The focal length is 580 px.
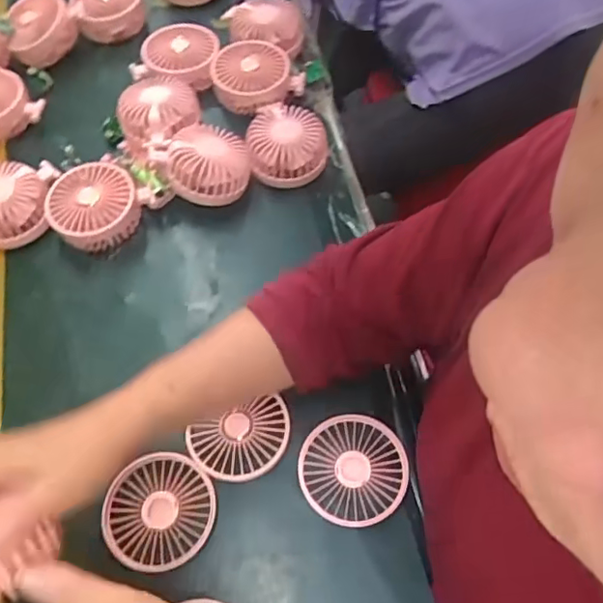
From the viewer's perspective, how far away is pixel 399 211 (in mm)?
958

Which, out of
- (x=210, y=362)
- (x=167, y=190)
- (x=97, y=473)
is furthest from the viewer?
(x=167, y=190)

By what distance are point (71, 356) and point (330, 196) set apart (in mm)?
304

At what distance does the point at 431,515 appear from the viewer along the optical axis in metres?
0.376

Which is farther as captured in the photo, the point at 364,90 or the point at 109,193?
the point at 364,90

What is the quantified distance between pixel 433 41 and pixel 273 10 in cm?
23.0

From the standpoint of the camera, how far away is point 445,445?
1.155ft

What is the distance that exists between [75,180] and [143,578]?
37.9 centimetres

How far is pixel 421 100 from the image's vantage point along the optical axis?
0.804 meters

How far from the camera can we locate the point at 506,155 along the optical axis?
1.022 feet

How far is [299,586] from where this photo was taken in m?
0.441

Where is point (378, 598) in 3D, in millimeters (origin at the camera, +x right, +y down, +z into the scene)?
(58, 224, 438)

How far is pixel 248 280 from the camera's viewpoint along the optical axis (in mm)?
566

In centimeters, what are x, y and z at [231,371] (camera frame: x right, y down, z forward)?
(-5.1, 5.1, 41.8)

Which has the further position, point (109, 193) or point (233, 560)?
point (109, 193)

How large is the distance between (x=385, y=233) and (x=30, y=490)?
0.290m

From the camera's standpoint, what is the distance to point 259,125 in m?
0.605

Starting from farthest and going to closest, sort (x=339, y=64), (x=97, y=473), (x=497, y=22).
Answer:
1. (x=339, y=64)
2. (x=497, y=22)
3. (x=97, y=473)

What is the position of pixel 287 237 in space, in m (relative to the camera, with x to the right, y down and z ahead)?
(-0.014, -0.066, 0.591)

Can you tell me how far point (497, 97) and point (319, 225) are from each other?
35.3cm

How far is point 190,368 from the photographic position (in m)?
0.404

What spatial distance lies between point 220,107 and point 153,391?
1.316 feet

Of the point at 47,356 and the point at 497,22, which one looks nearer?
the point at 47,356
